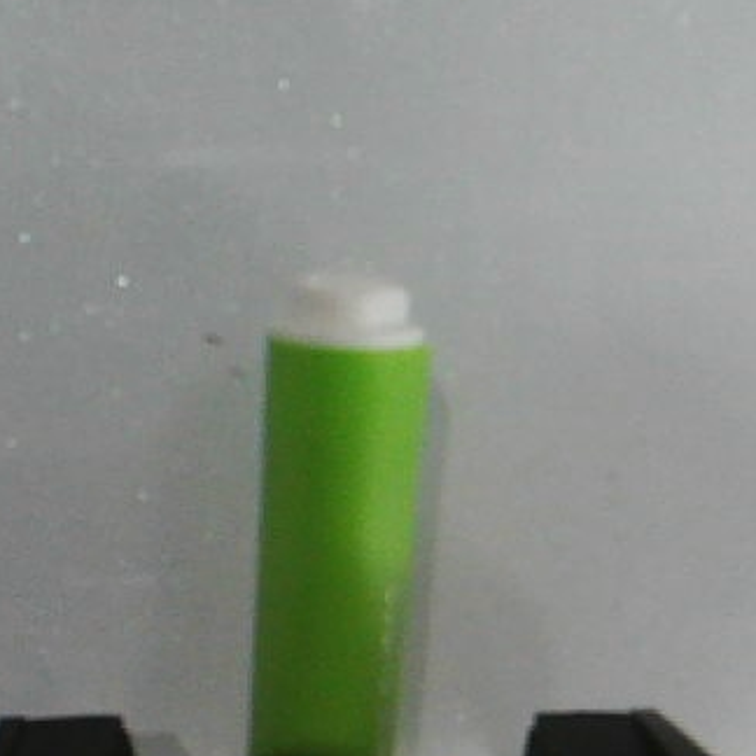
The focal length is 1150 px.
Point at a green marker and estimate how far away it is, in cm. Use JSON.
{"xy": [348, 360], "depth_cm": 10.5}
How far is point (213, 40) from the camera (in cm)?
11.3
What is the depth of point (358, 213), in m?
0.116
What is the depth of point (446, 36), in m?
0.113
